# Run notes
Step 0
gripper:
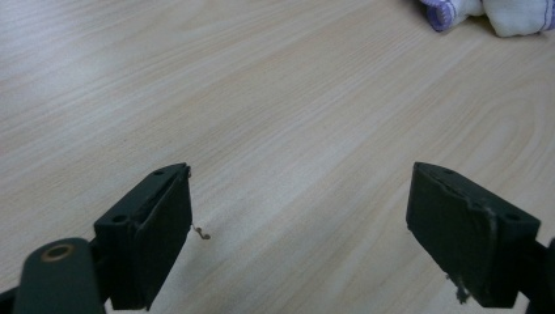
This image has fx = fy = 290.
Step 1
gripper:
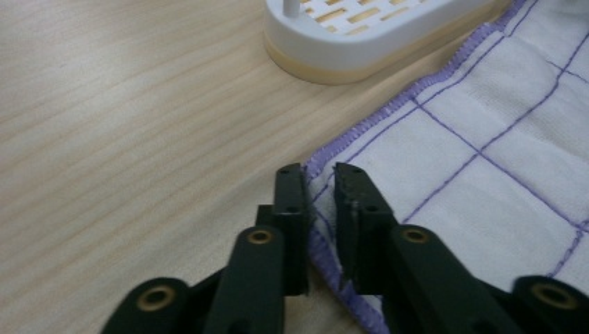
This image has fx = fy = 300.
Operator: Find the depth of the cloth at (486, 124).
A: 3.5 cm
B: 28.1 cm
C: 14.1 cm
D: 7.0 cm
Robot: C
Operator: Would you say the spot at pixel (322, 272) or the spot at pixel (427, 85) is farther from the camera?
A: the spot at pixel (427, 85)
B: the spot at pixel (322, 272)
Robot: A
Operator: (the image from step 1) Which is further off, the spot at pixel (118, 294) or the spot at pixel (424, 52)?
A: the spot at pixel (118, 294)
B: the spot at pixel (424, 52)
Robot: B
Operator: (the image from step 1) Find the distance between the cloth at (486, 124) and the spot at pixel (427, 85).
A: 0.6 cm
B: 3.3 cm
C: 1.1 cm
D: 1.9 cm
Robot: B
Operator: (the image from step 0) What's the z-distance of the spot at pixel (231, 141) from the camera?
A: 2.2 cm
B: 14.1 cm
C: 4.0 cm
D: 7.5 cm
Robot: B
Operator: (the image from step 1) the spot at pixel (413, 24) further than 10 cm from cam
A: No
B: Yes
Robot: B
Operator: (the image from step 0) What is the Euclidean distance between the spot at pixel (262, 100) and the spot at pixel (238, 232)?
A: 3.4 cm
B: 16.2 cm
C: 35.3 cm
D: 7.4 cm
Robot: D
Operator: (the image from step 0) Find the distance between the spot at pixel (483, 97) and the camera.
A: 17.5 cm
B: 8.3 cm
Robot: A
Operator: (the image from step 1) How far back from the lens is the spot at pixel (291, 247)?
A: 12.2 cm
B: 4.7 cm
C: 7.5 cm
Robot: C
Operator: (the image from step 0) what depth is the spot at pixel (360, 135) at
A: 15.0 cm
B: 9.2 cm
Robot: A
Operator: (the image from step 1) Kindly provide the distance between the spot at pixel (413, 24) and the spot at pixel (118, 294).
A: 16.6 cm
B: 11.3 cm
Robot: A
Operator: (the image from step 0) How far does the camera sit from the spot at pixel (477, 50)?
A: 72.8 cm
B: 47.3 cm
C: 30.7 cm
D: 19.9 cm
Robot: D
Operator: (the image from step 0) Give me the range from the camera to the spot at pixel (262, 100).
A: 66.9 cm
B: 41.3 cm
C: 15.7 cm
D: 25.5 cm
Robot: C
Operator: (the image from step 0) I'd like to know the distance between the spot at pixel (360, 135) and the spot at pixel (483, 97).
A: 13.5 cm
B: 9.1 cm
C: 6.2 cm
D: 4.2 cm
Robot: B
